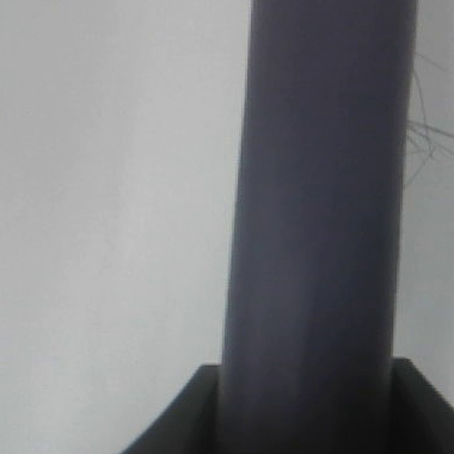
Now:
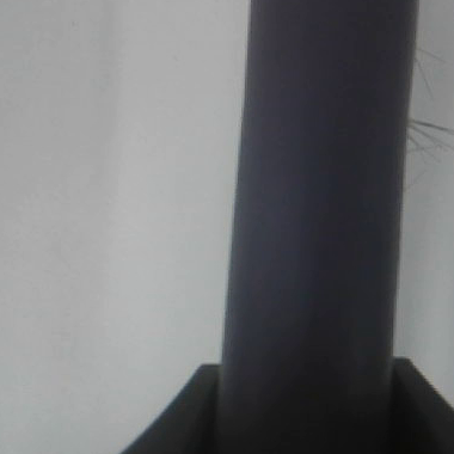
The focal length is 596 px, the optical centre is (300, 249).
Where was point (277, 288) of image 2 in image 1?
moved
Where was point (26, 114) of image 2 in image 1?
hidden
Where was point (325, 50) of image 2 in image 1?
moved
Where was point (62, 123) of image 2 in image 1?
hidden
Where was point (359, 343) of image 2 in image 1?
moved
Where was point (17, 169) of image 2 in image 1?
hidden
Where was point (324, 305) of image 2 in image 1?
moved
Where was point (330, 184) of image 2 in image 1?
moved
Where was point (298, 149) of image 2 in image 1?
moved
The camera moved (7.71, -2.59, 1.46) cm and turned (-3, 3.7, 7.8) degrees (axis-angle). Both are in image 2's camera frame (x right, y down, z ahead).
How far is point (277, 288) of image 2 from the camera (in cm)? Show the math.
In image 1: it moved, so can't triangulate
Depth ≈ 10.7 cm
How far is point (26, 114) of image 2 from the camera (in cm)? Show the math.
In image 1: hidden, so can't triangulate
Depth ≈ 26.7 cm
